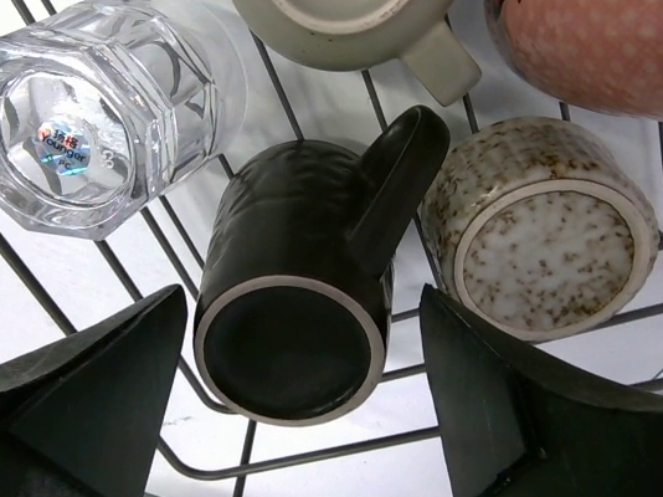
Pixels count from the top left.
**If this camera image were flipped horizontally twice, which side of the pink cup at (599, 21) would the dark cup at (292, 317) be on: right or left? Return JSON.**
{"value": "left"}

**The arm sets a ruler down so it separates the pink cup at (599, 21) from the dark cup at (292, 317). Which side of the ruler is the dark cup at (292, 317) on in the image, right or left? Return JSON.**
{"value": "left"}

